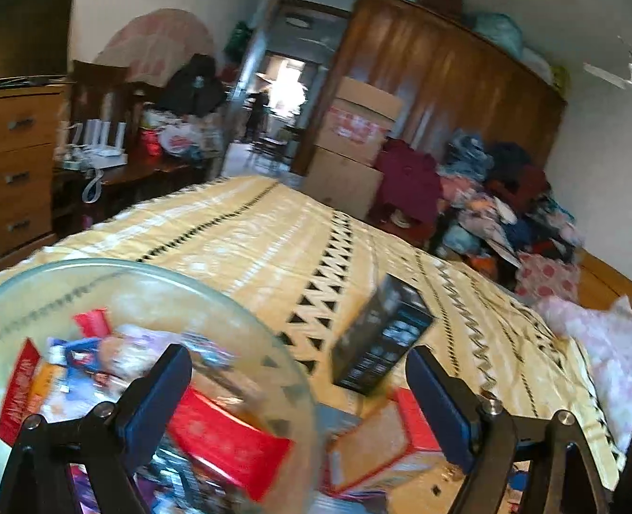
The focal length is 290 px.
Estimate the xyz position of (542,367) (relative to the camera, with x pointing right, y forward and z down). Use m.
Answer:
(0.817, 0.752, 0.380)

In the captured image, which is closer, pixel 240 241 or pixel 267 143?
pixel 240 241

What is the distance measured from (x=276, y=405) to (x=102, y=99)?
170.3cm

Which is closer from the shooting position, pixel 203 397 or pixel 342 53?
pixel 203 397

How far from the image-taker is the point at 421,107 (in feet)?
6.221

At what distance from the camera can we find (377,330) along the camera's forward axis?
0.416 meters

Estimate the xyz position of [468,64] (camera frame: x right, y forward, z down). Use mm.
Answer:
(1209, 1689, -1507)

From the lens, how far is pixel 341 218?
134.1 cm

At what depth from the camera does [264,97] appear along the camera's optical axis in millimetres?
4333

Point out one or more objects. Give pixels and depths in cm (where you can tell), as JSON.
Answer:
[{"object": "yellow patterned bedspread", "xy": [254, 236], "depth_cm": 79.1}, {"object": "glass bowl", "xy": [219, 318]}, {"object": "pink pillow", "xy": [624, 360]}, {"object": "wardrobe", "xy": [444, 94], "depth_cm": 182.1}]

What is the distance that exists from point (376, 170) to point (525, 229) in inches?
41.33

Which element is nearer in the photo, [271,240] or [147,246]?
[147,246]

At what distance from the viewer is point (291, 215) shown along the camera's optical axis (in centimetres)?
106.8

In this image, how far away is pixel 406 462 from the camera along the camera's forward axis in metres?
0.212

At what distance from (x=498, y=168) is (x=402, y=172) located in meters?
0.724

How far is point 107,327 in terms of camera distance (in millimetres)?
289

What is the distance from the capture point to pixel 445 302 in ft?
3.182

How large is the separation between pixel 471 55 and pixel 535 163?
985 millimetres
